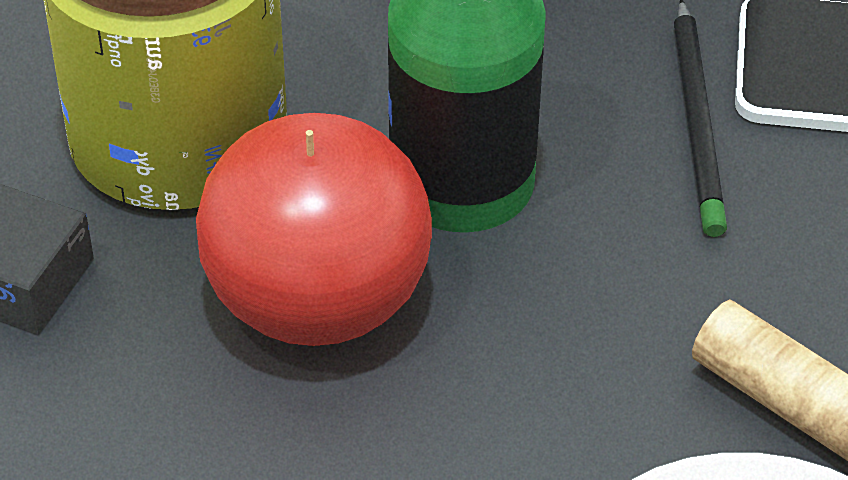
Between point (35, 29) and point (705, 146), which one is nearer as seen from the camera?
point (705, 146)

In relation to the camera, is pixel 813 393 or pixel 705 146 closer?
pixel 813 393

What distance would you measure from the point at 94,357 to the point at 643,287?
0.199m

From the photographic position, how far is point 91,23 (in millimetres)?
733

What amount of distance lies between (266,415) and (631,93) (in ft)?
0.687

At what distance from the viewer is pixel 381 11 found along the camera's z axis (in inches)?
34.50

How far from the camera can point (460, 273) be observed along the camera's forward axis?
0.783m

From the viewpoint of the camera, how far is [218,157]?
0.781m

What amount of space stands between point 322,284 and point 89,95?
0.392ft

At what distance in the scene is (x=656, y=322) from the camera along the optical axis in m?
0.768

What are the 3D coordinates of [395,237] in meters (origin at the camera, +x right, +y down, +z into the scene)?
(-0.010, -0.001, 0.718)

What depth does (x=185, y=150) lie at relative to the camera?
77.2 centimetres

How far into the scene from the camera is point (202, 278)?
781 millimetres

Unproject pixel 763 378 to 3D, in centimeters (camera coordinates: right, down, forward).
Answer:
(11.5, 4.7, 72.7)

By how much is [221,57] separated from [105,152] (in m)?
0.065

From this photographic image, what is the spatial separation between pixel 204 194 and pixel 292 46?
5.68 inches

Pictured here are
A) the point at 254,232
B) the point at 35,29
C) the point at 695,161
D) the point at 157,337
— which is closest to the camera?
the point at 254,232

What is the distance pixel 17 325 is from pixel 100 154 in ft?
0.231

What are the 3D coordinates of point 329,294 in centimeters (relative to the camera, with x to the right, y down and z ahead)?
(-3.2, 1.8, 71.3)

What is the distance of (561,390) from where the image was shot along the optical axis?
748mm

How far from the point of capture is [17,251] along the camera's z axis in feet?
2.476

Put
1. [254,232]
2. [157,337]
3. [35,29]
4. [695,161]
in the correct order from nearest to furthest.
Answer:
1. [254,232]
2. [157,337]
3. [695,161]
4. [35,29]
